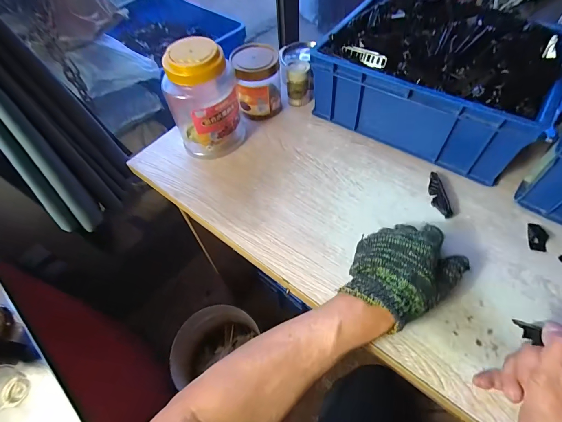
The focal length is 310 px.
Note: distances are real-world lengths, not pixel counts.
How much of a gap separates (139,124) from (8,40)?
76.2 cm

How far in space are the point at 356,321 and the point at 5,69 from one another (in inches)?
21.48

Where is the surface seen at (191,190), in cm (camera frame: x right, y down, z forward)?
(-14.8, -3.4, 50.6)

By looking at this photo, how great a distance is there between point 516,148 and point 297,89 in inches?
14.19

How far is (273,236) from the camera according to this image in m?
0.449

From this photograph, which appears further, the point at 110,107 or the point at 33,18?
the point at 110,107

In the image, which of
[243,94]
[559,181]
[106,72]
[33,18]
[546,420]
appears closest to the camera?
[546,420]

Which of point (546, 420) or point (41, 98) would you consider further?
point (41, 98)

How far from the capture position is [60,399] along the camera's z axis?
441 mm

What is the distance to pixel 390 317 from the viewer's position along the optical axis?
1.061 feet

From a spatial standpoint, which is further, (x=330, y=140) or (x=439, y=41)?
(x=330, y=140)

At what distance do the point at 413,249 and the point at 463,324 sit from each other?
0.118 metres

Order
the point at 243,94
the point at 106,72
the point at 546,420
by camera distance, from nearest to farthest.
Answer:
1. the point at 546,420
2. the point at 243,94
3. the point at 106,72

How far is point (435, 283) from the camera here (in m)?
0.342

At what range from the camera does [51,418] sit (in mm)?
429

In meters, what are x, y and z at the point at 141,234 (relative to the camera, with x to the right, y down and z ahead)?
(-0.572, 0.096, 1.258)

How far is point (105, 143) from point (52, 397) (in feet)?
1.387

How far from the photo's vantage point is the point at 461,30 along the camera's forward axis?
0.447 meters

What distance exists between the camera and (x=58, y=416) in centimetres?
43.5

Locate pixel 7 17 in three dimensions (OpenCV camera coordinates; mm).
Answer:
(-576, -407, 644)

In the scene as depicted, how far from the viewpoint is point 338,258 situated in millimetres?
426

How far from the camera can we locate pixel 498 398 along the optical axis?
324mm

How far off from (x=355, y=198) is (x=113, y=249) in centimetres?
106.1
